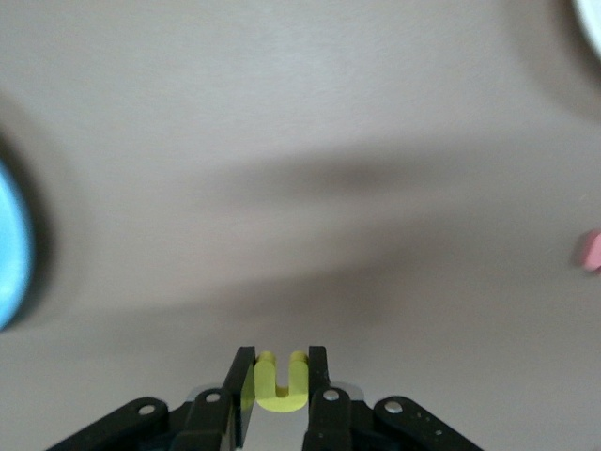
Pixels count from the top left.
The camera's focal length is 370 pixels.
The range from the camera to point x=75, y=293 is 27.5 cm.
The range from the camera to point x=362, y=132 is 23.2 cm.
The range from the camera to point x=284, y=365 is 28.7 cm.
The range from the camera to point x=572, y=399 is 28.5 cm.
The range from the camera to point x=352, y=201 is 24.6 cm.
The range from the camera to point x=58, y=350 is 29.1 cm.
